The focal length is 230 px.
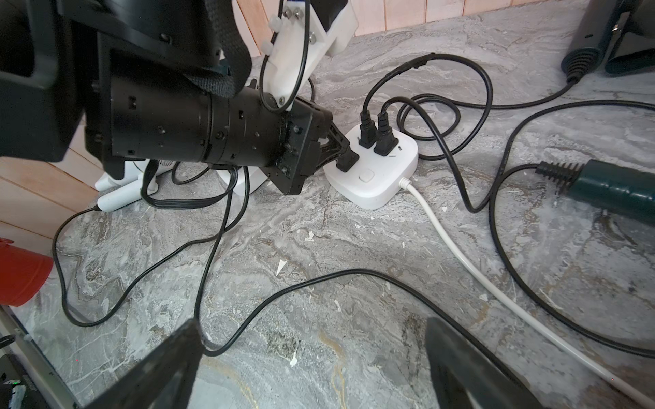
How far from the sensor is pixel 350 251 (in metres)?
0.265

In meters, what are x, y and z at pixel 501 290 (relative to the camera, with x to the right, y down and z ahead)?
(0.164, 0.073, 0.200)

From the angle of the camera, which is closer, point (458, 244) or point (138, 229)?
point (458, 244)

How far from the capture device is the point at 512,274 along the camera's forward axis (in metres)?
0.200

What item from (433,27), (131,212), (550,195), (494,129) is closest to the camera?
(550,195)

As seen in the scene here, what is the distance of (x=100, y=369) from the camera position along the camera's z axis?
0.301m

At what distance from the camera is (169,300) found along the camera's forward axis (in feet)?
1.048

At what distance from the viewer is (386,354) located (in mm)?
205

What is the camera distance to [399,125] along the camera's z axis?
12.96 inches

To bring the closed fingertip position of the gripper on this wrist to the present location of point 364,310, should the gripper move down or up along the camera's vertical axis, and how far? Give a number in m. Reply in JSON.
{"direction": "down", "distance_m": 0.051}

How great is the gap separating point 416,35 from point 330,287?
1.496 ft

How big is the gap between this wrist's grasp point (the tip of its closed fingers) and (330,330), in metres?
0.153

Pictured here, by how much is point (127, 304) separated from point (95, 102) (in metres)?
0.337

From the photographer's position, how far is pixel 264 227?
325 millimetres

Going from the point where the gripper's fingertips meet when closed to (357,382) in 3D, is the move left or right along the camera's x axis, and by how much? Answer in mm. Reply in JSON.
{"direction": "right", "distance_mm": 37}

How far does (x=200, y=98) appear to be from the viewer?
0.140 meters

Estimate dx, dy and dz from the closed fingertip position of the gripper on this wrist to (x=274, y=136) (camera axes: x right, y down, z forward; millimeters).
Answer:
(-32, -98, 84)

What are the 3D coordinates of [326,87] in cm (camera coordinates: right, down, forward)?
(2.4, -20.9, 44.9)

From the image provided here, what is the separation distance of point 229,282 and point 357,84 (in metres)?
0.375

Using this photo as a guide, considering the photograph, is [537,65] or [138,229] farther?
[138,229]

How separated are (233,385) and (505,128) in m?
0.409

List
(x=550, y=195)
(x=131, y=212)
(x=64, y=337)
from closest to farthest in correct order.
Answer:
(x=550, y=195)
(x=64, y=337)
(x=131, y=212)

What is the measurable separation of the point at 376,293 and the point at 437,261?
68 millimetres

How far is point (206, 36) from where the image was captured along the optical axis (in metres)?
0.122

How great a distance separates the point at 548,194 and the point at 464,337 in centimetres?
15.7

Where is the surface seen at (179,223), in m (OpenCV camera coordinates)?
(-0.232, 0.035, 0.395)
